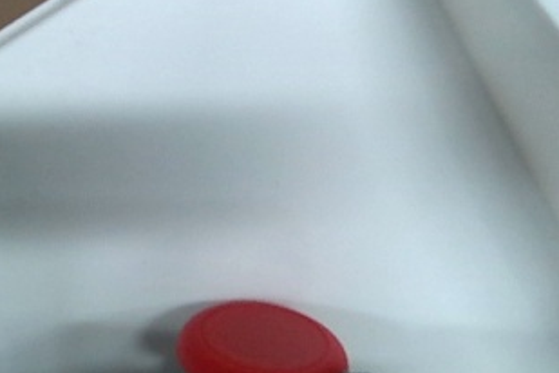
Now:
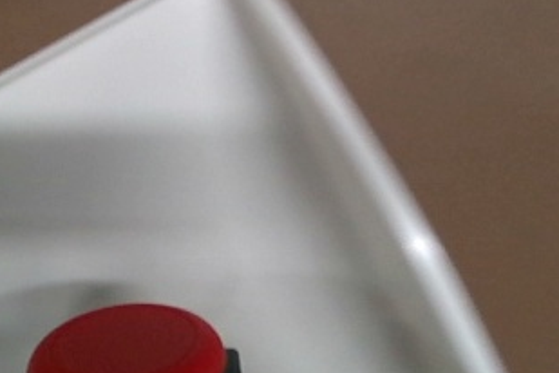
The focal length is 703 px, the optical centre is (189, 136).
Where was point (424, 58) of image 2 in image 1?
out of view
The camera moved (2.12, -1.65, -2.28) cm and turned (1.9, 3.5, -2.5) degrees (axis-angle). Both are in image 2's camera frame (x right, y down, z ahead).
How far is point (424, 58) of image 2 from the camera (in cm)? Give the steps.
In image 1: out of view, so can't triangulate
Depth ≈ 33.8 cm
